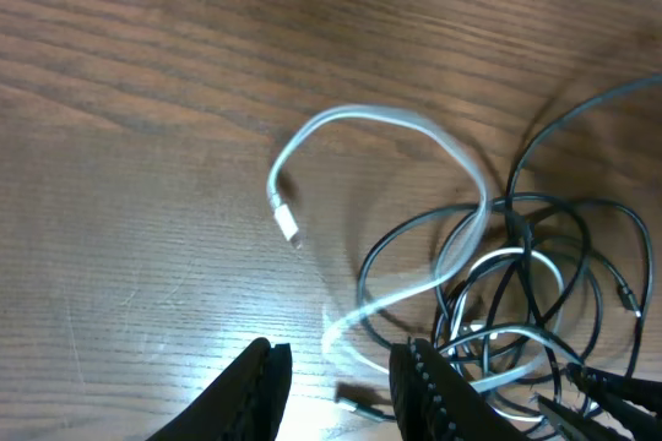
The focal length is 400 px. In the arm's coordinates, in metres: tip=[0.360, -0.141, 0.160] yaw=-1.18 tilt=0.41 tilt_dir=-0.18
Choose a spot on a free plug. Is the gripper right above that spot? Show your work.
Free plug: pixel (286, 223)
Spot straight below the gripper: (280, 244)
Offset right in the picture ≈ 0.004 m
Offset up in the picture ≈ 0.013 m
Picture right, in the arm's axes = (cos(yaw), sin(yaw)) = (cos(-1.18), sin(-1.18)) = (0.381, -0.925)
Picture up, in the arm's axes = (-sin(yaw), cos(yaw)) = (0.925, 0.381)
Move = offset right · picture right + offset up · picture up = 0.004 · (0.381, -0.925) + 0.013 · (0.925, 0.381) = (0.014, 0.001) m
Goal = tip + move = (0.360, -0.141) + (0.014, 0.001) = (0.374, -0.140) m
Distance to move = √(0.014² + 0.001²) = 0.014 m
Lined up (within 0.02 m)? 0.014 < 0.02, so yes
